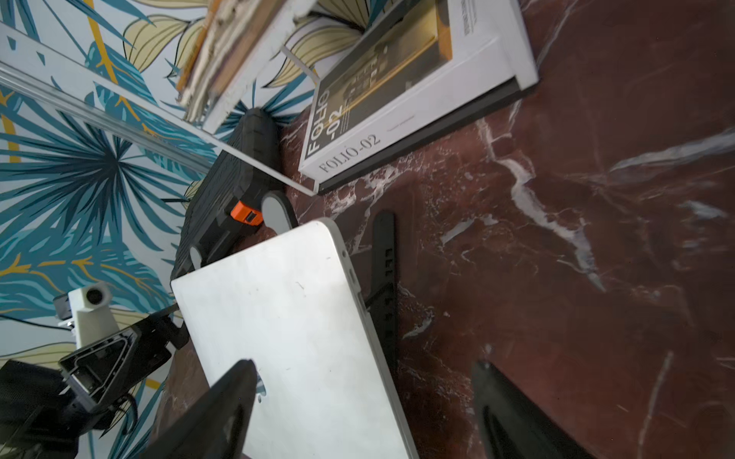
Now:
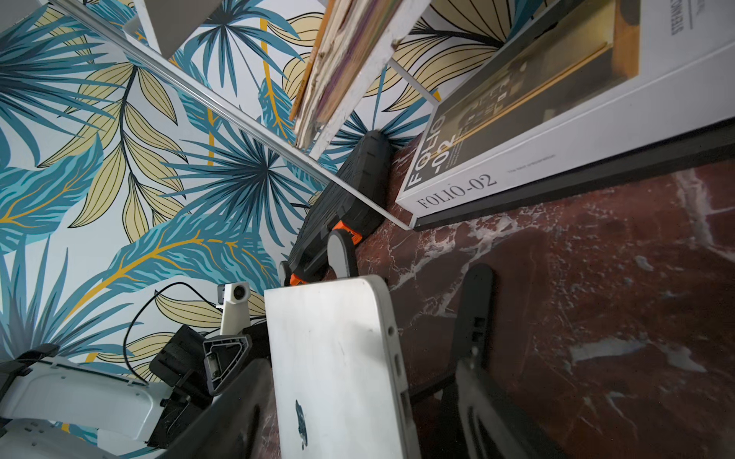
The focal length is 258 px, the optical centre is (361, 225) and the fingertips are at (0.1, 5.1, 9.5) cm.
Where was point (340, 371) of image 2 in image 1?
[300, 304]
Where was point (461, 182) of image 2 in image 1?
[354, 144]
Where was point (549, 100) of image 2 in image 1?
[406, 75]
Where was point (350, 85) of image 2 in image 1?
[247, 54]
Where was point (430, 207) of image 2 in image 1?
[330, 171]
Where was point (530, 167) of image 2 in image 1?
[401, 126]
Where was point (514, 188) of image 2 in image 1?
[392, 144]
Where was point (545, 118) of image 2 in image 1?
[406, 88]
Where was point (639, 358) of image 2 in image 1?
[472, 228]
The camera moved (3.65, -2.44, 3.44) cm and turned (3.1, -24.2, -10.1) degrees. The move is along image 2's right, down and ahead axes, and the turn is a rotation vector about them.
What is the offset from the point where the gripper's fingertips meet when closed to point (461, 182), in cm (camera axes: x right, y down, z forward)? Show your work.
Same point in image 1: (354, 144)
Lens distortion: small
With the camera's turn undone = (354, 144) rotated by (-3.1, 24.2, 10.1) degrees = (482, 163)
Disparity in x = 482 - 461 = 21 px
Pixels from centre = 482 - 361 = 121 px
Depth = (focal length × move right - pixels from centre × move ahead) / disparity = (258 × 3.65 - 121 × 3.44) / 21 = (941.7 - 416.24) / 21 = 525.46 / 21 = 25.0 cm
Right of the camera ≈ 9.7 cm
Down from the camera ≈ -3.9 cm
From the fingertips = (right, down, depth) - fingertips = (9.7, -3.9, 25.0) - (0.1, 5.1, 9.5) = (9.6, -9.0, 15.5) cm
Between the fingers? no
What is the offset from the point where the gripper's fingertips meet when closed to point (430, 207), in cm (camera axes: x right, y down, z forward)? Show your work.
Same point in image 1: (330, 171)
Lens distortion: small
With the camera's turn undone = (330, 171) rotated by (-3.1, 24.2, 10.1) degrees = (450, 189)
Disparity in x = 450 - 430 = 20 px
Pixels from centre = 450 - 361 = 89 px
Depth = (focal length × move right - pixels from centre × move ahead) / disparity = (258 × 3.65 - 89 × 3.44) / 20 = (941.7 - 306.16) / 20 = 635.54 / 20 = 31.8 cm
Right of the camera ≈ 8.5 cm
Down from the camera ≈ -2.0 cm
From the fingertips = (right, down, depth) - fingertips = (8.5, -2.0, 31.8) - (0.1, 5.1, 9.5) = (8.4, -7.1, 22.3) cm
Between the fingers? no
